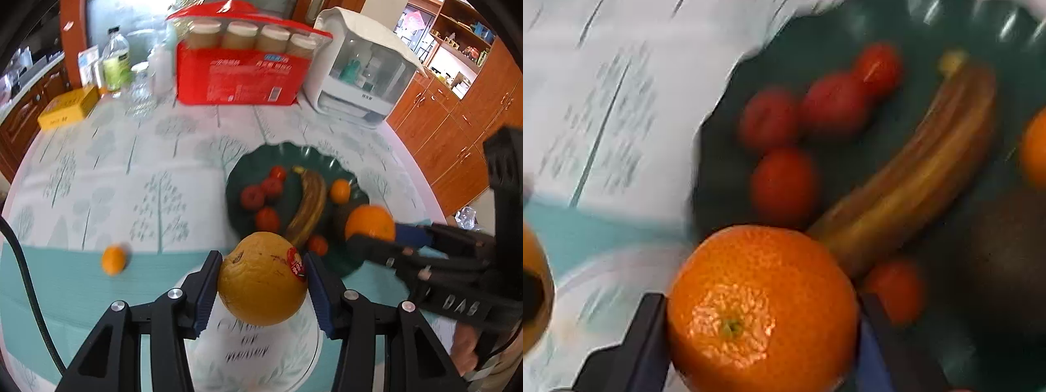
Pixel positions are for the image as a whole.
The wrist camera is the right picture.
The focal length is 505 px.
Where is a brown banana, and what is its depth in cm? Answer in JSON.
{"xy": [912, 176], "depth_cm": 21.2}
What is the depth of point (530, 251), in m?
0.14
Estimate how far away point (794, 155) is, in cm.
25.0
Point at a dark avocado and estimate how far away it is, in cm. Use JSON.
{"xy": [1027, 259], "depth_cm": 16.9}
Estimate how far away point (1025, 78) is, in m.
0.25
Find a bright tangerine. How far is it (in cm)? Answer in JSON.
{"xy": [763, 320], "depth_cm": 9.9}
